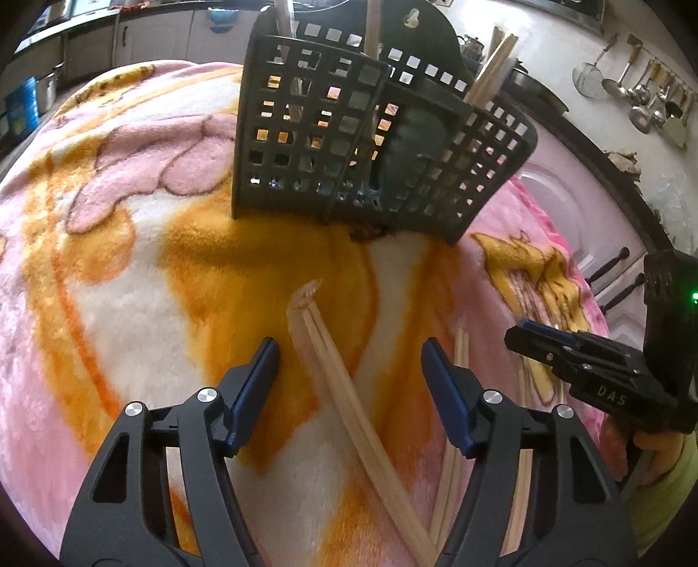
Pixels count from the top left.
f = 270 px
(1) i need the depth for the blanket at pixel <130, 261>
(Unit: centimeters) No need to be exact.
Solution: 11
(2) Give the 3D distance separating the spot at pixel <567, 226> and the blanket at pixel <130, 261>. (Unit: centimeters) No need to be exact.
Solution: 62
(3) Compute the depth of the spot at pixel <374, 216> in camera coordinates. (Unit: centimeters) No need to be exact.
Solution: 18
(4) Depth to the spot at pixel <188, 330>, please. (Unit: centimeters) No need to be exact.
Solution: 10
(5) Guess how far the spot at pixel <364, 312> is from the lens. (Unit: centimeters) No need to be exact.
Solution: 14
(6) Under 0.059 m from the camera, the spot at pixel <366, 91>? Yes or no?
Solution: No
